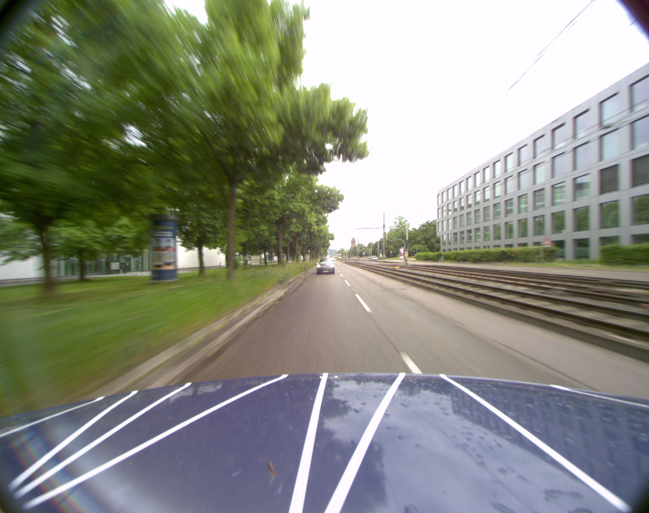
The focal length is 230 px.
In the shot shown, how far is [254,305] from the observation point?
24.7ft

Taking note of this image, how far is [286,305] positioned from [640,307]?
9923 millimetres

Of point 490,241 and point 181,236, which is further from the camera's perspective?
point 490,241

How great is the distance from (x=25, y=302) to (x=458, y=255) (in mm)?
44374

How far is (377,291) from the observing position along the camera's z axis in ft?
35.3

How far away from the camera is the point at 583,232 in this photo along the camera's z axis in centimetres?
2533

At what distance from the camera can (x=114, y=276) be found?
87.0ft

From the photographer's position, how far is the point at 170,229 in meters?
13.6

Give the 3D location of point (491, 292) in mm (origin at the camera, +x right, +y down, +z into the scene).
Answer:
(6778, 1441, 9177)

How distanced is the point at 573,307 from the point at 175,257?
57.9 ft

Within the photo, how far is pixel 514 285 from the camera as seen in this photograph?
1185 cm

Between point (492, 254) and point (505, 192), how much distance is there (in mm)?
14020

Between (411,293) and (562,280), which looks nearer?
(411,293)

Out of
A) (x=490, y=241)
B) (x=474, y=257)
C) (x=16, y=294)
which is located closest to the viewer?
(x=16, y=294)

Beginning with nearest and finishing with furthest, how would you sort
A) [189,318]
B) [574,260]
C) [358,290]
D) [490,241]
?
[189,318]
[358,290]
[574,260]
[490,241]

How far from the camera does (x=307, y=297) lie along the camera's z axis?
383 inches

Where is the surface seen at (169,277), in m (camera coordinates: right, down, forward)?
(-9.12, 1.22, 13.50)

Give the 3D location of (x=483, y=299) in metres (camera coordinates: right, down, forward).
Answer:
(5.27, 1.42, 7.50)

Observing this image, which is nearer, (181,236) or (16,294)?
(16,294)

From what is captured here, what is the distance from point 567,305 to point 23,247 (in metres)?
29.2

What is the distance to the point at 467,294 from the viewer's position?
8.47m

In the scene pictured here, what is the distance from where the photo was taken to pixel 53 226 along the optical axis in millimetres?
8999

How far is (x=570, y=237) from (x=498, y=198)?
13743mm
